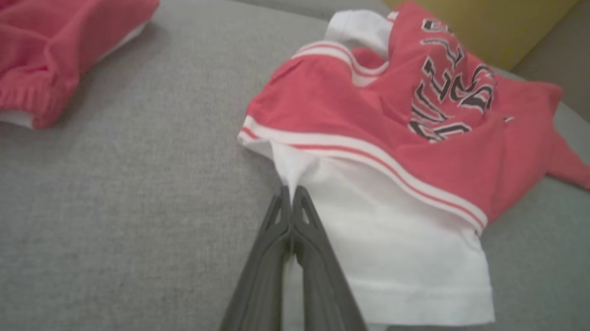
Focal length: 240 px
which nearer the surface at 537,166 or the surface at 367,216: surface at 367,216
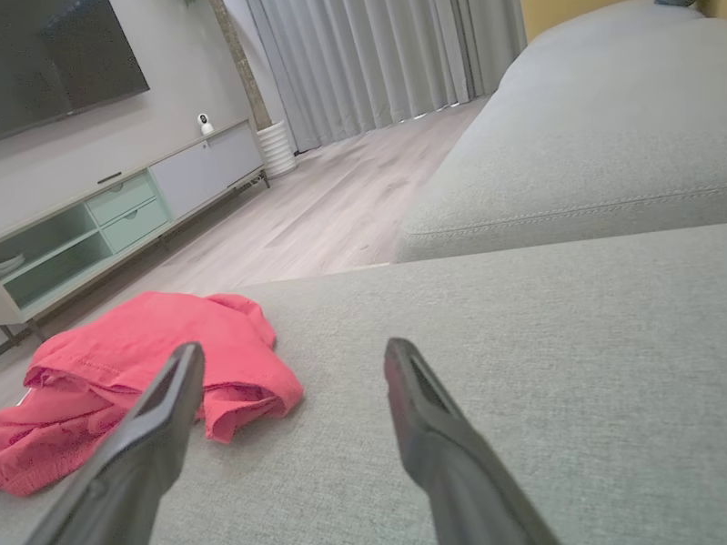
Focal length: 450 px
which nearer the surface at 334,153 or the surface at 362,469: surface at 362,469
